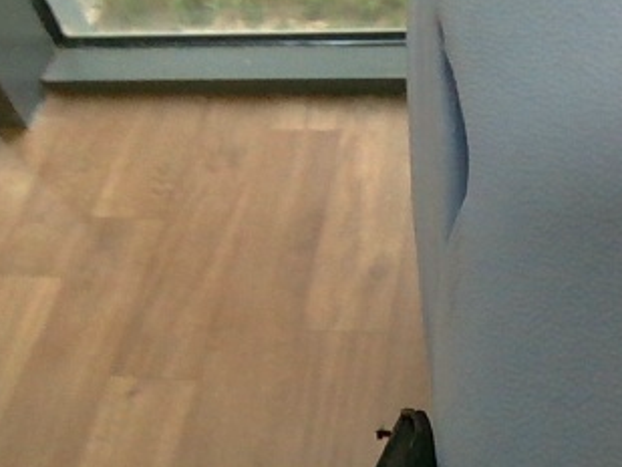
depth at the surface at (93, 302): 95.6cm.
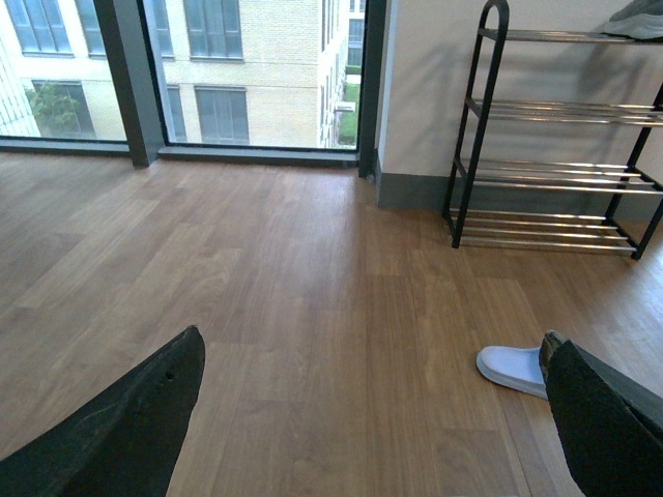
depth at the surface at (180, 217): 121.6cm.
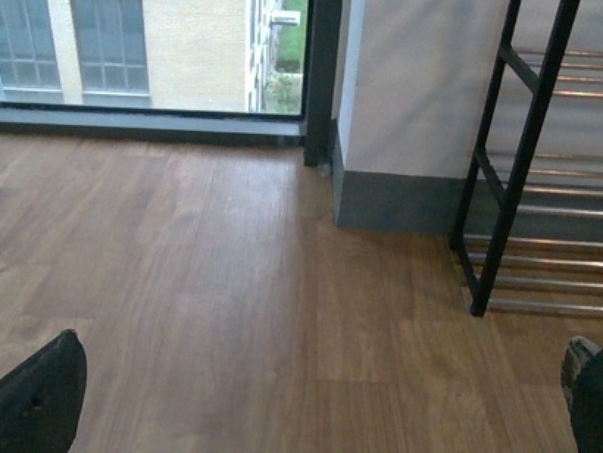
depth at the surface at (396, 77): 91.8cm.
